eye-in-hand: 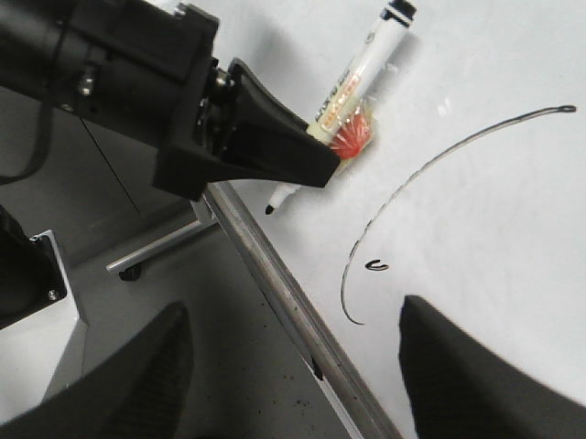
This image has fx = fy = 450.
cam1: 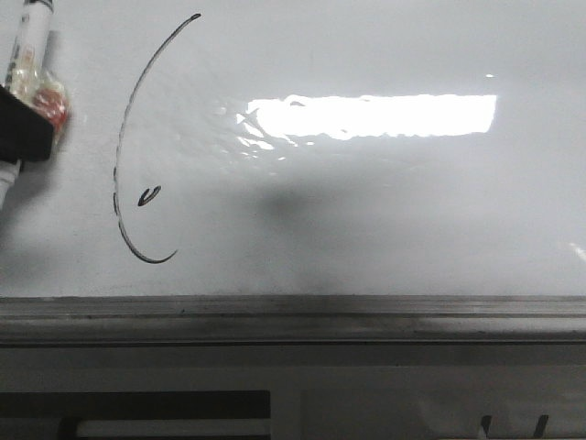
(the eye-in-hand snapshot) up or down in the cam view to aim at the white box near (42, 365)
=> Down
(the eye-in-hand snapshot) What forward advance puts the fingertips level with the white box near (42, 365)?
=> 23 centimeters
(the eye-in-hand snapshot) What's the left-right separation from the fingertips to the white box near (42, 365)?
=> 22 centimeters left
